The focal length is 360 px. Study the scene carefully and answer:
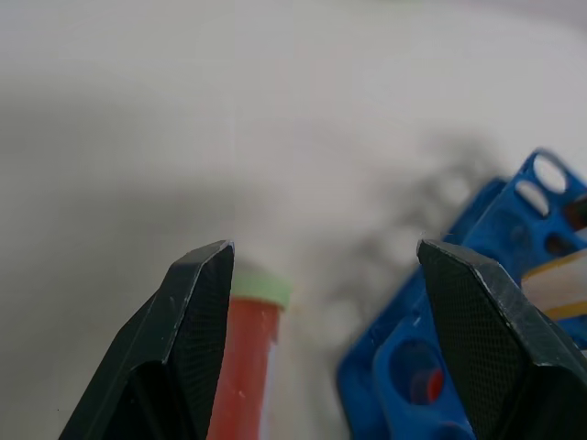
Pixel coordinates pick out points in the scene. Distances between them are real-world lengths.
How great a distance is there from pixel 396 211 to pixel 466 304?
18.0cm

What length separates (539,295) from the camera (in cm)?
18.6

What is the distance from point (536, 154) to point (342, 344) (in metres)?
0.194

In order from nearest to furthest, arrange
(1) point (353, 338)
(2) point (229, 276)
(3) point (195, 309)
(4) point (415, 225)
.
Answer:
(3) point (195, 309) < (2) point (229, 276) < (1) point (353, 338) < (4) point (415, 225)

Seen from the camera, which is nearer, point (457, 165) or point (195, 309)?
point (195, 309)

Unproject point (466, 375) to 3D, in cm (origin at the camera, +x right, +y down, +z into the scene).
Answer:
(3.6, 3.3, 7.6)

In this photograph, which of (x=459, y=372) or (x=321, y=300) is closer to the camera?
(x=459, y=372)

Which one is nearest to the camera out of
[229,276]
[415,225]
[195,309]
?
[195,309]

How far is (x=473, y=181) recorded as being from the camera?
28.9 centimetres

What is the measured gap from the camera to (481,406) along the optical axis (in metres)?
0.070

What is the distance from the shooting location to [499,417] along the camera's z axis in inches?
2.53

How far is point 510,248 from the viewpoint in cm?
21.9

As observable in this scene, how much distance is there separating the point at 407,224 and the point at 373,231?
0.030m

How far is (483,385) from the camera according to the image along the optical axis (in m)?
0.069

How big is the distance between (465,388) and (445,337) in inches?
0.51

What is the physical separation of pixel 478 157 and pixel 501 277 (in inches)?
10.45

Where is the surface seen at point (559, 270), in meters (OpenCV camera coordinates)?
(0.133, 0.025, 0.179)

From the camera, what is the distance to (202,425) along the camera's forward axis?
0.231 ft

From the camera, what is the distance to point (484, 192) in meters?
0.271

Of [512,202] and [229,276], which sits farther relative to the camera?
[512,202]

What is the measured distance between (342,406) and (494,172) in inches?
9.06

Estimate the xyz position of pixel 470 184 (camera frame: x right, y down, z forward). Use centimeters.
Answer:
(14.0, -2.9, 28.7)

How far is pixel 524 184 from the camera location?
0.245m
